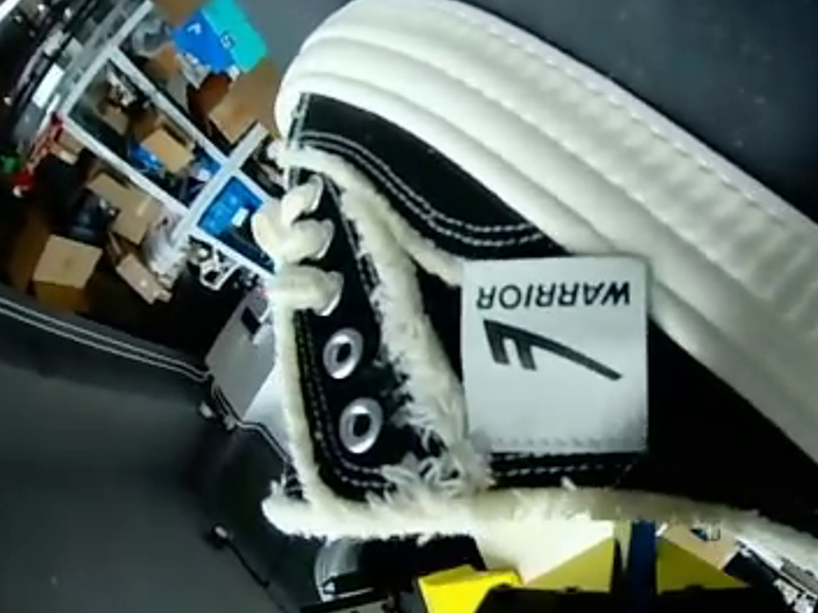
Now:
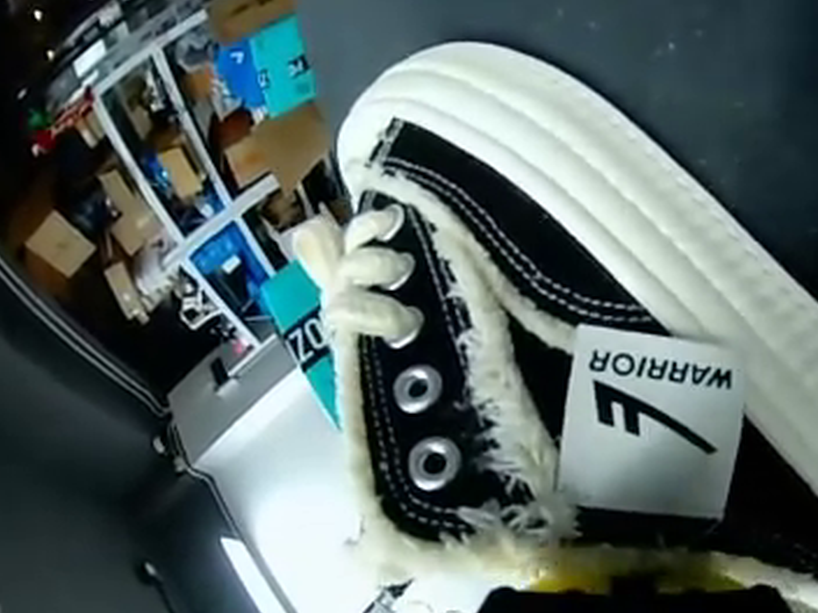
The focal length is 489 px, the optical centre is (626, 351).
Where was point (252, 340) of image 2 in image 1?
hidden
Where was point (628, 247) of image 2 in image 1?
[536, 170]
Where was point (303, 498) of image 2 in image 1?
hidden
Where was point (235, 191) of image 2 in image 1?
[228, 148]
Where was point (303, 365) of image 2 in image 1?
hidden
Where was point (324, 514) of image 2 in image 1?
hidden
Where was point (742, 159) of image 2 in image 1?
[641, 57]
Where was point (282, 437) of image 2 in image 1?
hidden
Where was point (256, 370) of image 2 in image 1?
hidden
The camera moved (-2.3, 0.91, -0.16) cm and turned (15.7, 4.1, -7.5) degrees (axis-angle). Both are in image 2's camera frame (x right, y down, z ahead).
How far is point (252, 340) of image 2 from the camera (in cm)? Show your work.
Same point in image 1: hidden, so can't triangulate
Estimated depth ≈ 293.5 cm
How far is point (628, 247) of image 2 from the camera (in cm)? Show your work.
Same point in image 1: (536, 170)
Lens distortion: too large to triangulate
Estimated depth ≈ 10.4 cm
